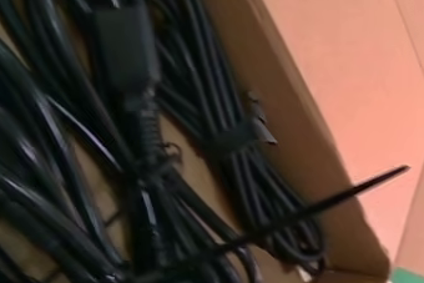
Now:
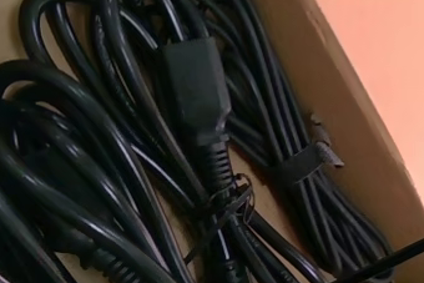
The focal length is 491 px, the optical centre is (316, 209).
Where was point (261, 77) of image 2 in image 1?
[197, 51]
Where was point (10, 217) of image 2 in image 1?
out of view
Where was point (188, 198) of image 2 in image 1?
[115, 163]
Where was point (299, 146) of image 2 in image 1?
[234, 121]
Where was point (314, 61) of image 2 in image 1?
[251, 39]
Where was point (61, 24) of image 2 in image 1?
out of view
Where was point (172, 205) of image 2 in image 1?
[101, 169]
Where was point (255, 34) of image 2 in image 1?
[192, 7]
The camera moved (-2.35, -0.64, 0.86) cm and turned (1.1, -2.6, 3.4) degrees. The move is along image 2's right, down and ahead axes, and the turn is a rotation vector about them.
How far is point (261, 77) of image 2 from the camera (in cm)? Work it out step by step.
In image 1: (197, 51)
Lens distortion: small
Corrected for the turn = (197, 51) rotated by (-1.1, 2.6, -3.4) degrees = (212, 69)
Disparity in x = 212 - 261 = -49 px
Pixels from centre = 212 - 316 = -104 px
Depth = (focal length × move right - pixels from centre × move ahead) / disparity = (491 × (-2.35) - (-104) × 0.86) / (-49) = (-1153.85 - (-89.44)) / (-49) = -1064.41 / (-49) = 21.7 cm
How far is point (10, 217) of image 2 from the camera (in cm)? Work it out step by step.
In image 1: out of view, so can't triangulate
Estimated depth ≈ 14.5 cm
